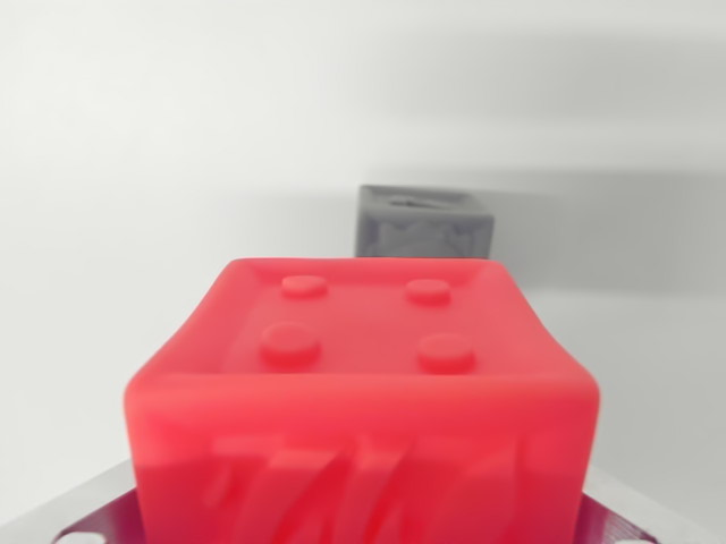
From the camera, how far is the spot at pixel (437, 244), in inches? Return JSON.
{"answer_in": 9.1}
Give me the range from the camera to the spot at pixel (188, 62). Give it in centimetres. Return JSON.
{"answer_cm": 26.0}
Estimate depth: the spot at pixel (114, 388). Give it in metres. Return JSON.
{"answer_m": 0.307}
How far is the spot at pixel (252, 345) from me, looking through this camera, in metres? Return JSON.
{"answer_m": 0.078}
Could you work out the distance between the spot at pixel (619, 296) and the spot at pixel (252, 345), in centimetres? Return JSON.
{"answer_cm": 25.8}
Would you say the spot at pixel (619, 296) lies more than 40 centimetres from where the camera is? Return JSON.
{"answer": false}
